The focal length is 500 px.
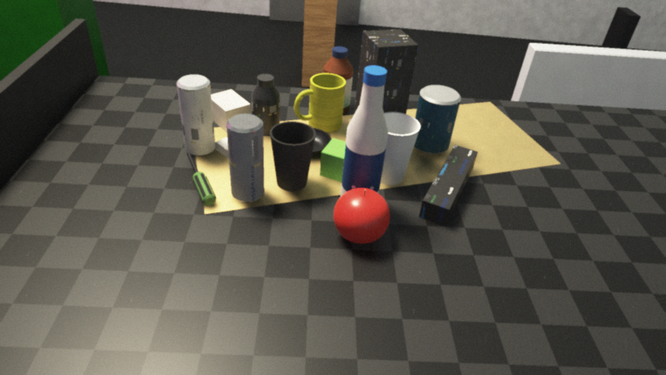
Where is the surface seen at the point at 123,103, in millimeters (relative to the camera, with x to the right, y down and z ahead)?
(-425, -171, 1006)

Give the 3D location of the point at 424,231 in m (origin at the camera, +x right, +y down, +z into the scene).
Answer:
(0.140, 0.067, 0.759)

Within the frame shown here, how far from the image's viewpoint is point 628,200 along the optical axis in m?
0.860

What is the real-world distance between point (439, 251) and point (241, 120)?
0.347 meters

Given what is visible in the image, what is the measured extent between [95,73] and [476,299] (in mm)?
925

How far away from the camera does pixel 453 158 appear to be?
860mm

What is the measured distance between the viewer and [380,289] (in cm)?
66.0

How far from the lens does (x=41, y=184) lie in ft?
2.574

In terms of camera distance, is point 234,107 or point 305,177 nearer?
point 305,177

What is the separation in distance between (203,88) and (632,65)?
1.724 meters

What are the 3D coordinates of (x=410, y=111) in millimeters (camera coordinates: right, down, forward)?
(167, -164, 1063)

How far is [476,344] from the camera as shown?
23.70 inches

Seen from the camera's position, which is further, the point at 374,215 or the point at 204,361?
the point at 374,215

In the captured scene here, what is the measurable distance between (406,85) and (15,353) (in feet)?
2.142

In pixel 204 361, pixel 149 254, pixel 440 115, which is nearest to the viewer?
pixel 204 361

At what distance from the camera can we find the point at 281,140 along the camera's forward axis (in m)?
0.808

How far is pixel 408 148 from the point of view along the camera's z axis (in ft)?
2.620

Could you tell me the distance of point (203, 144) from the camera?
2.817ft

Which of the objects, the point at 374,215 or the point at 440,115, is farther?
the point at 440,115

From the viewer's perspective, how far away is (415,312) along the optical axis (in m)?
0.634

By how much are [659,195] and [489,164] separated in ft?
0.977

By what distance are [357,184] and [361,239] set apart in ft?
0.291

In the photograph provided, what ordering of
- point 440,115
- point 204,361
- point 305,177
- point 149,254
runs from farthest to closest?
point 440,115 > point 305,177 > point 149,254 > point 204,361
